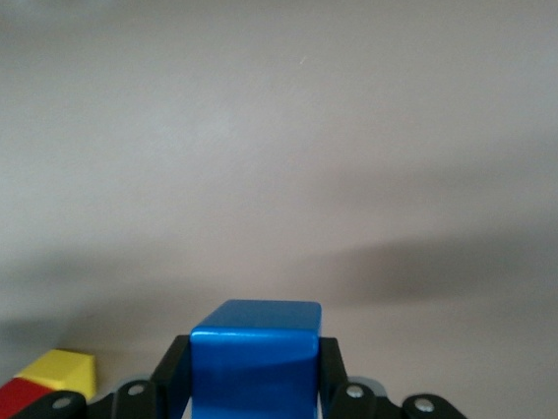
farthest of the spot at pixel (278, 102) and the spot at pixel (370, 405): The spot at pixel (278, 102)
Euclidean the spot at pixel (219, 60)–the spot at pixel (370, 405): 30 cm
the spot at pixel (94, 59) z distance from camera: 35 cm
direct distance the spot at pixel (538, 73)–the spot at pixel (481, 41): 5 cm
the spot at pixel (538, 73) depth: 29 cm
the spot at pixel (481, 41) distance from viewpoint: 30 cm
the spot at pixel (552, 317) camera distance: 32 cm
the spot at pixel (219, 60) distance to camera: 33 cm
